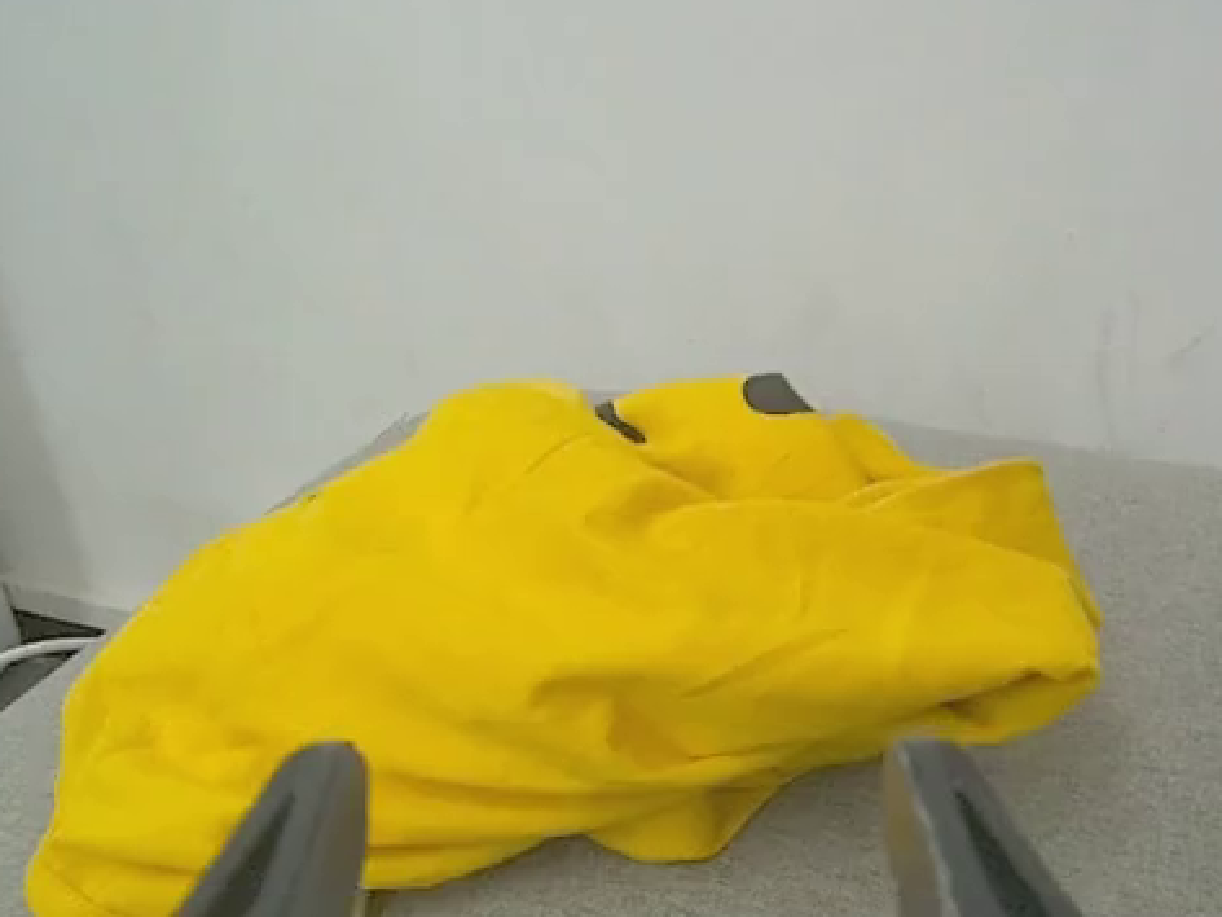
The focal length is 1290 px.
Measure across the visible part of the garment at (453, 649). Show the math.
Actual span ≈ 23.9 cm
Edge pixels: (66, 726), (1057, 531)
Apparent span = √((1057 − 66)² + (726 − 531)²) = 1010 px
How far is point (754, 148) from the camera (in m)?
0.637
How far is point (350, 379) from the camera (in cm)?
82.2
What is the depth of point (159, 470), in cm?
94.3
